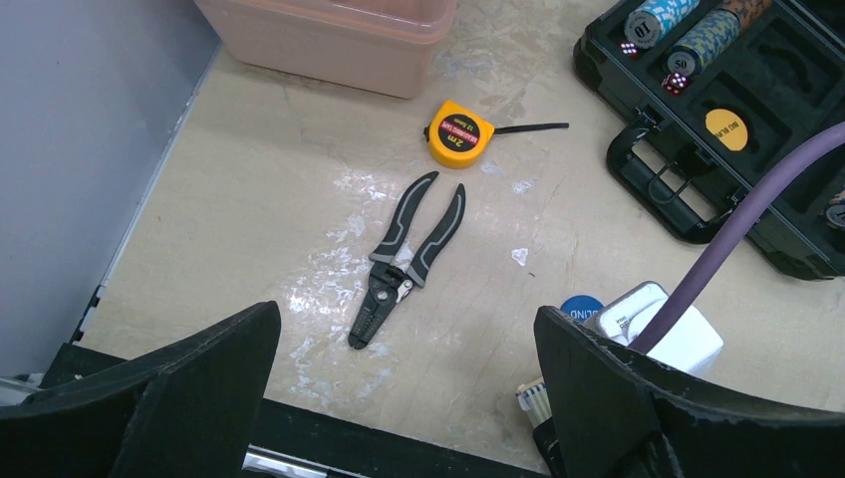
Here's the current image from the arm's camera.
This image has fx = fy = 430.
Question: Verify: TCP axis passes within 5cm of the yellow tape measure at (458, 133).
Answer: No.

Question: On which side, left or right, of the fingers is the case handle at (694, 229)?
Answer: Right.

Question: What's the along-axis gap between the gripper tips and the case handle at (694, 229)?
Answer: About 20.3cm.

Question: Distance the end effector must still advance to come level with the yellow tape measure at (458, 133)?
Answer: About 26.8cm.

